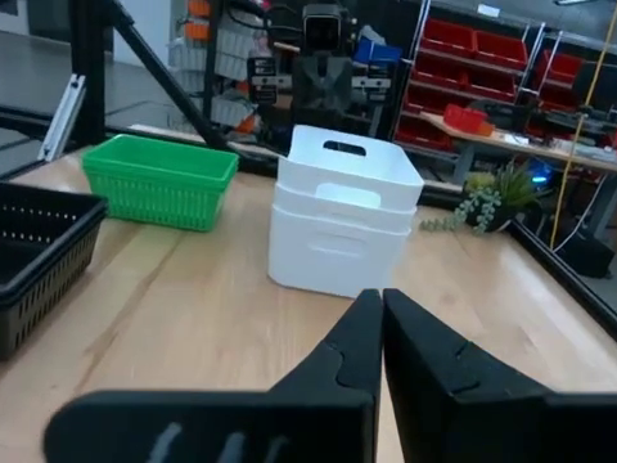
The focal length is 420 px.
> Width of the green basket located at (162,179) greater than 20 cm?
no
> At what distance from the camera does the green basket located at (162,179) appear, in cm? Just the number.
43.3
